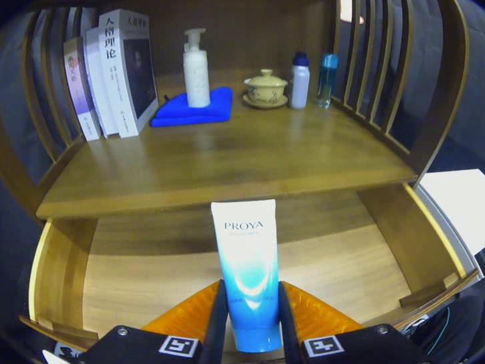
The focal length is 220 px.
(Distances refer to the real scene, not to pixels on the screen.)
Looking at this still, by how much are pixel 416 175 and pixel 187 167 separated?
1.036 ft

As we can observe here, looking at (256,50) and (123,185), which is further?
(256,50)

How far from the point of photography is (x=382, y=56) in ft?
0.810

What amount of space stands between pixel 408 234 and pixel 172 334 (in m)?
0.321

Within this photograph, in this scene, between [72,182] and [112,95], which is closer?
[72,182]

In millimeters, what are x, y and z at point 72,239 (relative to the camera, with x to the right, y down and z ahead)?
(-253, 92, 240)

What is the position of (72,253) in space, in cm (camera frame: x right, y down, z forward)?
(-25.0, 11.3, 23.0)

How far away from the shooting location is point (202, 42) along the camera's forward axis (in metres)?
0.367

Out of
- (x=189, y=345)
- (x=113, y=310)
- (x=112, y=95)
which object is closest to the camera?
(x=189, y=345)

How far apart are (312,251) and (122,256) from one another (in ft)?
0.945

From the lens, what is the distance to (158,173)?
9.97 inches

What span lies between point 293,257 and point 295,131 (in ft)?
0.719

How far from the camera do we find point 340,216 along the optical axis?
340 millimetres

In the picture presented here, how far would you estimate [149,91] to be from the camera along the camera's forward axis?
373 millimetres

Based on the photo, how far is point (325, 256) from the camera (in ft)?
0.929

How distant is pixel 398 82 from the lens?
0.784ft

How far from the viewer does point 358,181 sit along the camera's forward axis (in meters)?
0.237
